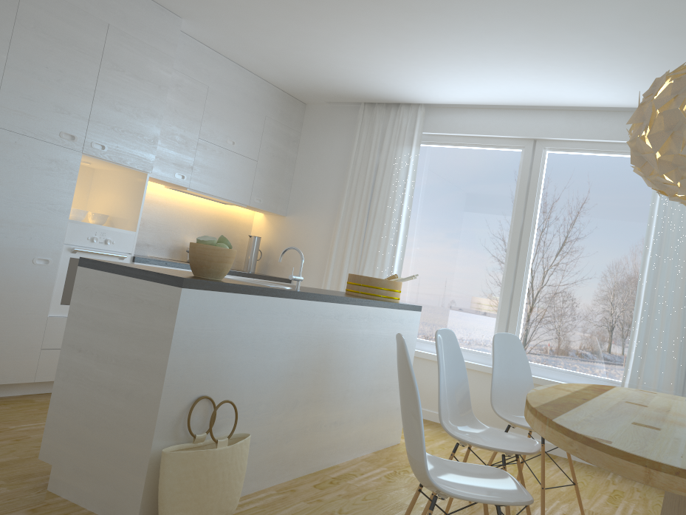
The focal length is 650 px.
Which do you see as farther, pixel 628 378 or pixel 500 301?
pixel 500 301

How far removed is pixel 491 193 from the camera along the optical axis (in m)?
5.59

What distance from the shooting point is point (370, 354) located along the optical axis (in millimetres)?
3977

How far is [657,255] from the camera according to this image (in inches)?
189

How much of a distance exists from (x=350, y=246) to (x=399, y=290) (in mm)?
1643

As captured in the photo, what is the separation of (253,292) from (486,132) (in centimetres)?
337

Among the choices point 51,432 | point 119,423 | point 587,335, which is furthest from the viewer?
point 587,335

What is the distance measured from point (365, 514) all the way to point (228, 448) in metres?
0.81

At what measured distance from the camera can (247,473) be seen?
3.04 meters

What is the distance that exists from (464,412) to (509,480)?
85cm

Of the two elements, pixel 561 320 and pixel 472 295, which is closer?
pixel 561 320

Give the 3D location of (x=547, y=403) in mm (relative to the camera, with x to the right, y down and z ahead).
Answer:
(753, 534, 2426)

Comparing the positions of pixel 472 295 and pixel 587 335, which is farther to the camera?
pixel 472 295

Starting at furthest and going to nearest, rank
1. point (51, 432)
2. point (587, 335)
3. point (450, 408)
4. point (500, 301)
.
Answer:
1. point (500, 301)
2. point (587, 335)
3. point (450, 408)
4. point (51, 432)

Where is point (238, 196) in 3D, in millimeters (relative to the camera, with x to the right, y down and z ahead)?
(-933, -547, 5810)

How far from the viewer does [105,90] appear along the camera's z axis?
4203 millimetres

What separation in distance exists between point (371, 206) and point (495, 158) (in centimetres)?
117

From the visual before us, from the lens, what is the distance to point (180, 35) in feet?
16.2

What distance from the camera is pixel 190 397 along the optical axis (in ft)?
8.63

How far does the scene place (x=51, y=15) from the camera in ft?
12.5

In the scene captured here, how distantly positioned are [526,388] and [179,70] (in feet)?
11.2

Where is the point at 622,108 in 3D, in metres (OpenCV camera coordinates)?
(2.19, -1.16, 5.04)

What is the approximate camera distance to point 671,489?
65.9 inches
